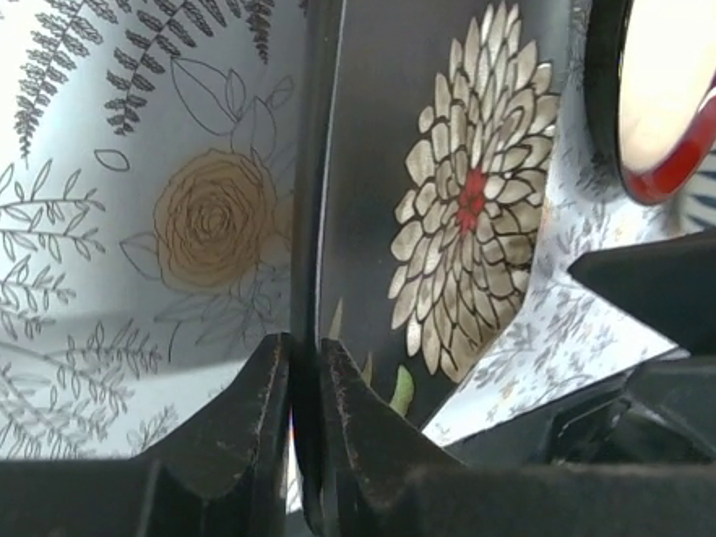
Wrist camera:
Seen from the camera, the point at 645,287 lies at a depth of 29.0 cm.
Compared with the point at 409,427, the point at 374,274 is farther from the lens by 8.3 cm.
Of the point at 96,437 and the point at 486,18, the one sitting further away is the point at 486,18.
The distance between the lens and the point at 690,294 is 29.1 cm.
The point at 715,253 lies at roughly 28.0 cm from the camera.
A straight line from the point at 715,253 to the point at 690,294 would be 2.1 cm long.
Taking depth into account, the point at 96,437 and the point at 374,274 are 8.6 cm apart.
